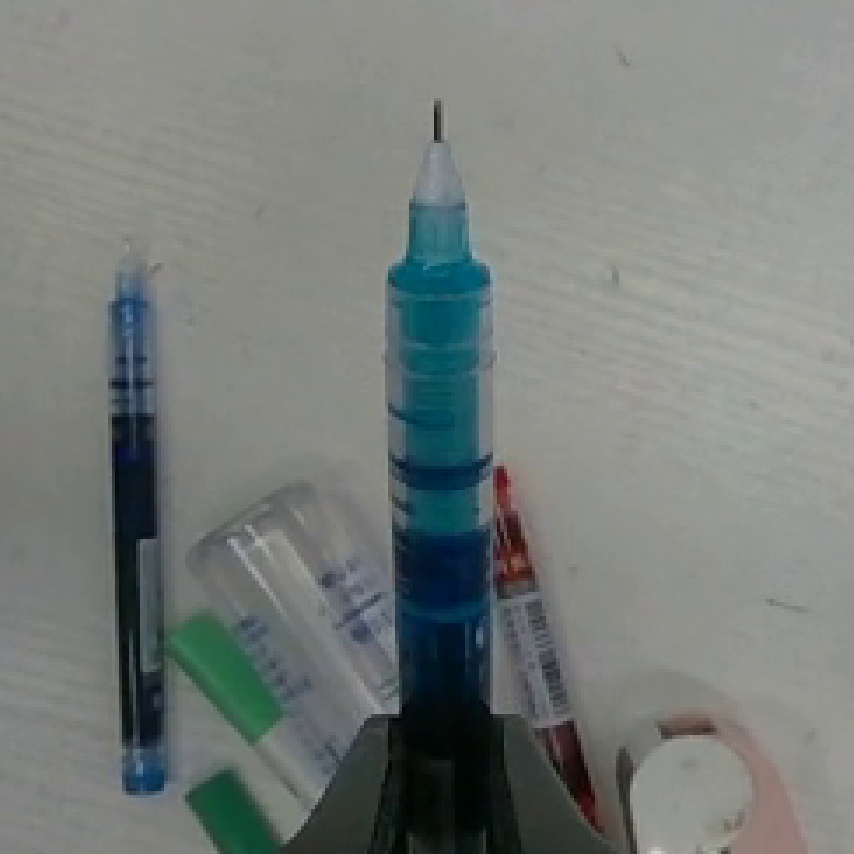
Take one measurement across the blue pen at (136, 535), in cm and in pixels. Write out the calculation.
Physical span ≈ 12.0 cm
Opposite edges: (129, 257), (144, 792)
Span in pixels = √((144 − 129)² + (792 − 257)²) = 535 px
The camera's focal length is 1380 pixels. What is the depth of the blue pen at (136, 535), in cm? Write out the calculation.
Depth = focal length × physical span / span in pixels = 1380 × 12.0 / 535 = 31.0 cm
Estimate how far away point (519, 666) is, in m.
0.304
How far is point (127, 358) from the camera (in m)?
0.305
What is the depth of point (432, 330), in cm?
11.9
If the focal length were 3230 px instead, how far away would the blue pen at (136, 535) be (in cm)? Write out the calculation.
Depth = focal length × physical span / span in pixels = 3230 × 12.0 / 535 = 72.4 cm
